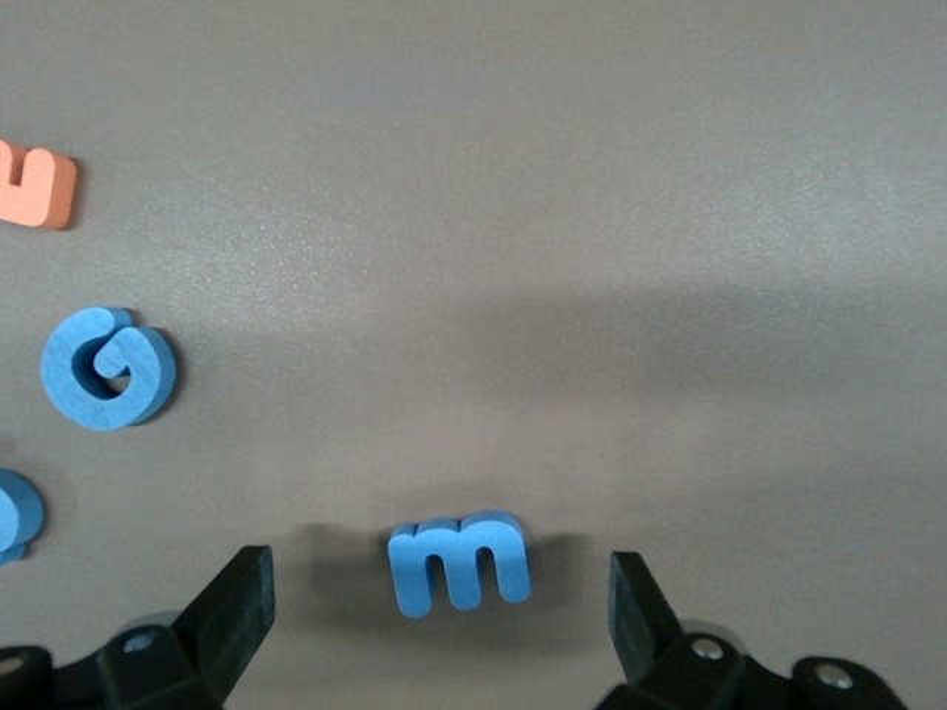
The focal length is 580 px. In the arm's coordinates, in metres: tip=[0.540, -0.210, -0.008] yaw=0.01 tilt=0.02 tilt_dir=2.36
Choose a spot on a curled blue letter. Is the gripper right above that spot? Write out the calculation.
Curled blue letter: pixel (96, 346)
Where the gripper would land: (442, 577)
Gap right in the picture ≈ -0.091 m
Gap up in the picture ≈ 0.068 m
Picture right, in the arm's axes = (cos(yaw), sin(yaw)) = (cos(0.01), sin(0.01)) = (1.000, 0.010)
Picture up, in the arm's axes = (-sin(yaw), cos(yaw)) = (-0.010, 1.000)
Move = gap right × picture right + gap up × picture up = -0.091 × (1.000, 0.010) + 0.068 × (-0.010, 1.000) = (-0.092, 0.067) m
New position = tip + move = (0.540, -0.210) + (-0.092, 0.067) = (0.448, -0.143) m
Length of the move = √((-0.092)² + 0.067²) = 0.114 m
Lined up (within 0.02 m)? 0.114 ≥ 0.02, so no
